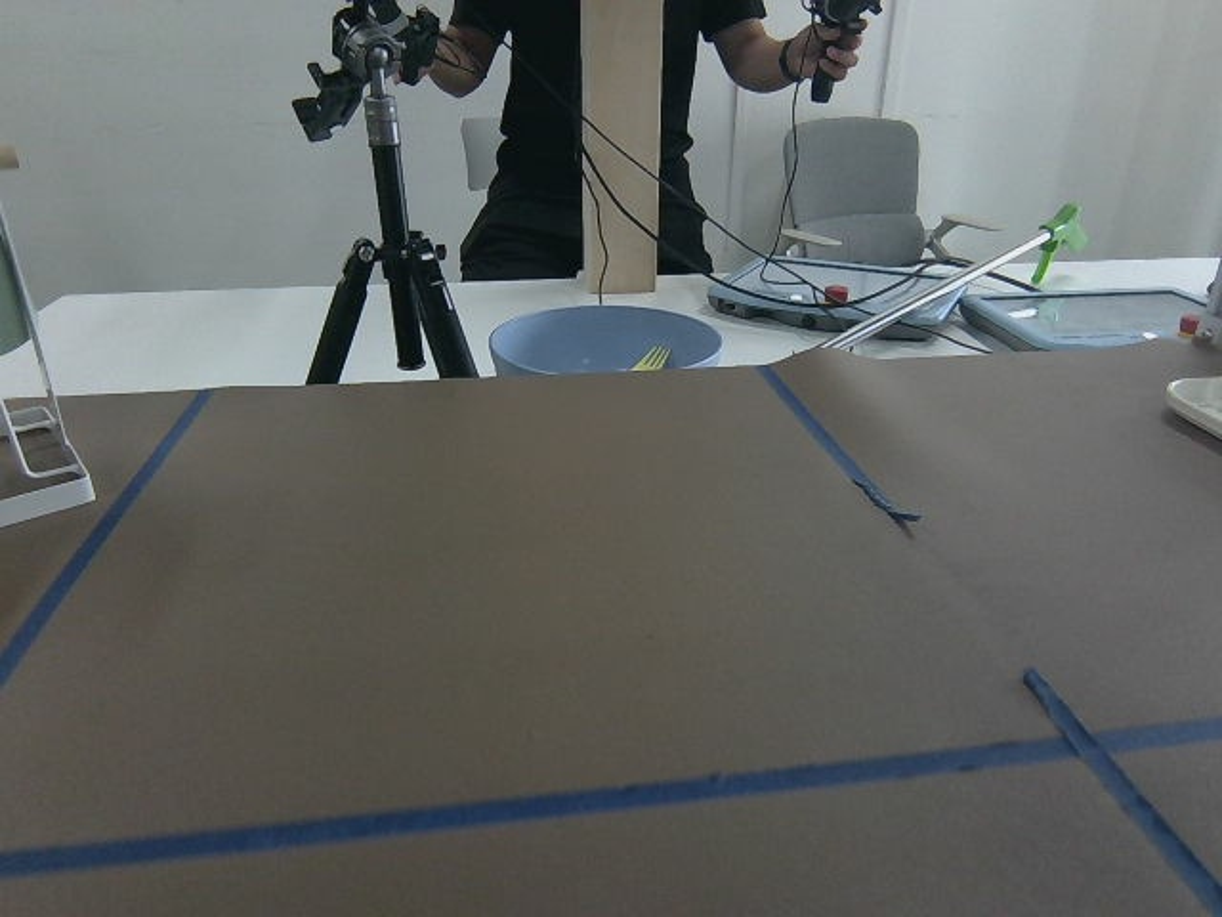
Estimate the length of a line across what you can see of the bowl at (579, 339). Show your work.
Real span ~ 19.5 cm
Edges: (489, 342), (718, 336)
Apparent span = sqrt((718 - 489)**2 + (342 - 336)**2) = 229 px
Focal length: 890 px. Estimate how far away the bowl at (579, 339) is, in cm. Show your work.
Depth = focal length * real span / apparent span = 890 * 19.5 / 229 = 75.8 cm
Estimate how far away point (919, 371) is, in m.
0.66
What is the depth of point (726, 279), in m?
1.17
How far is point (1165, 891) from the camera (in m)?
0.26
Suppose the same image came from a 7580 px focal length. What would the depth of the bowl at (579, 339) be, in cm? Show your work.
Depth = focal length * real span / apparent span = 7580 * 19.5 / 229 = 645.5 cm
